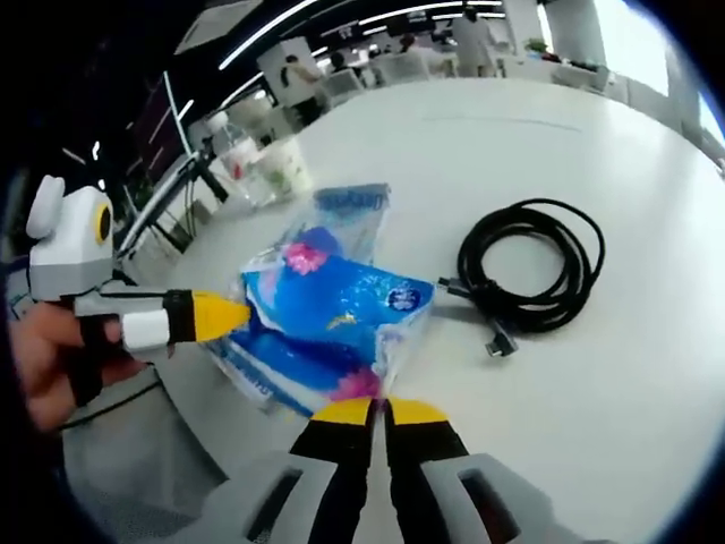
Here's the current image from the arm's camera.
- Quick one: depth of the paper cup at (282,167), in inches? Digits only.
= 10.9
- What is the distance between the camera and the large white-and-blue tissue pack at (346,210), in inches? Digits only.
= 8.9
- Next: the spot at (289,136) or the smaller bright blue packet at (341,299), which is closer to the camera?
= smaller bright blue packet at (341,299)
